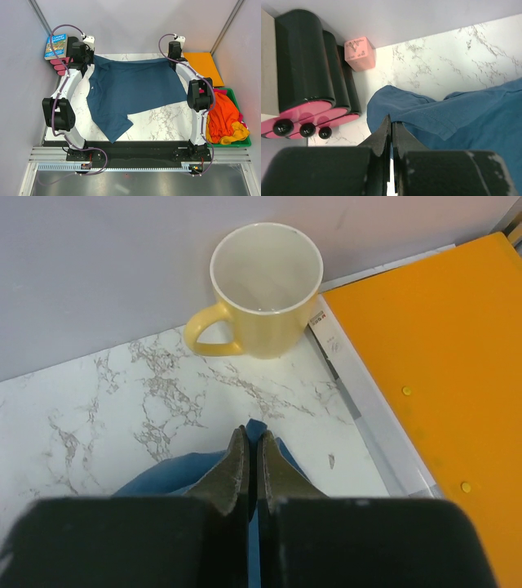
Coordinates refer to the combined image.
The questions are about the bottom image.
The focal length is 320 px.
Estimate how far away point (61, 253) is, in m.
0.207
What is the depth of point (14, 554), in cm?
3.0
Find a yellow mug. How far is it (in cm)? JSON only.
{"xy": [265, 277], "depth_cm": 27.8}
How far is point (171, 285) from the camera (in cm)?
27.0
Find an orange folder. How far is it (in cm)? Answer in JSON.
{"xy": [440, 360], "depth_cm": 28.2}
